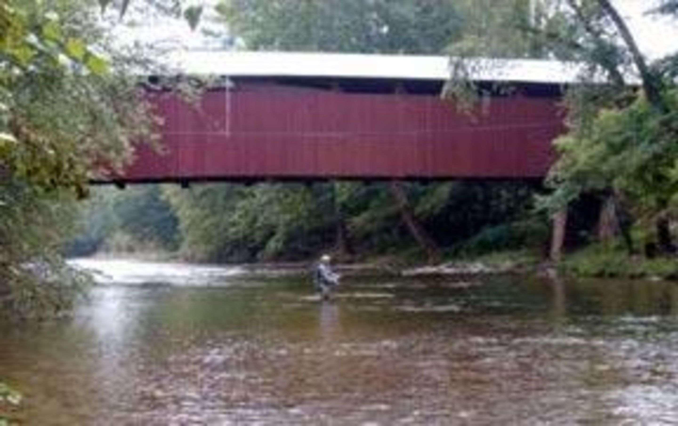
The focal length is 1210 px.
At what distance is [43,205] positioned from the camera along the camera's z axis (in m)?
14.3

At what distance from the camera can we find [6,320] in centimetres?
2044

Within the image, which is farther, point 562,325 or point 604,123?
point 604,123

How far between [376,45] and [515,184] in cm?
2114

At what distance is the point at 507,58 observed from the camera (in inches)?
1049

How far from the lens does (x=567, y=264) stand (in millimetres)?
34031

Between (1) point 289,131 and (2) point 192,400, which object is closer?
(2) point 192,400

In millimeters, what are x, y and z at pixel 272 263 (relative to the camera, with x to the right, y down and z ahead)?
(-2836, 2148, 51250)

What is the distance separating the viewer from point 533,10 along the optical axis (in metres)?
25.9

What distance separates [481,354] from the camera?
14.7 meters

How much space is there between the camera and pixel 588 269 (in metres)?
32.7

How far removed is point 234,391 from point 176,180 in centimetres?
2038

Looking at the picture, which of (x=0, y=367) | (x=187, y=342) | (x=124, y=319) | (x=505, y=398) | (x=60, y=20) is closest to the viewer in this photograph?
(x=60, y=20)

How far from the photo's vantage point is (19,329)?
18969 mm

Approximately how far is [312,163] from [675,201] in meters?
9.81

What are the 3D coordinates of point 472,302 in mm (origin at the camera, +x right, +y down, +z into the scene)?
(2617, 1753, 23750)

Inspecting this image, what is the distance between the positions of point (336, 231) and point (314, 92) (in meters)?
19.7

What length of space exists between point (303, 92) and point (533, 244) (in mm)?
11330

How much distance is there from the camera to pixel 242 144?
31.9m

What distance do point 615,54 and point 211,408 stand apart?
14297 mm

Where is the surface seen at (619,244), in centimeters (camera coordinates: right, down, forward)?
(802, 91, 3466)

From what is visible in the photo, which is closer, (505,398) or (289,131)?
(505,398)

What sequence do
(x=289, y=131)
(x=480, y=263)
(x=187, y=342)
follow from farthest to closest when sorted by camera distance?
(x=480, y=263) > (x=289, y=131) > (x=187, y=342)
